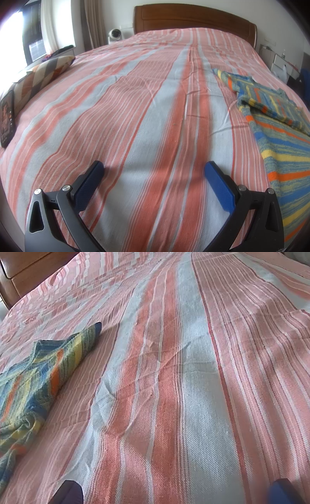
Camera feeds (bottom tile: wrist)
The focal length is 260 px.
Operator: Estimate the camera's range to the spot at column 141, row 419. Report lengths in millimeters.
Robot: 158 millimeters
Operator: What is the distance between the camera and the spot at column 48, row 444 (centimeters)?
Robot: 18.2 centimeters
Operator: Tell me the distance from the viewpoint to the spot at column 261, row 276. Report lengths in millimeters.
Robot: 307 millimeters
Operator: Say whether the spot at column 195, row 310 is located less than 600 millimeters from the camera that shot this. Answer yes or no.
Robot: Yes
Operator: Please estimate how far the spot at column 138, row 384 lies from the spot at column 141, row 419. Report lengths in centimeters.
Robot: 4.0 centimeters
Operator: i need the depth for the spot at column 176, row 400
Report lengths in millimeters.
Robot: 159 millimeters
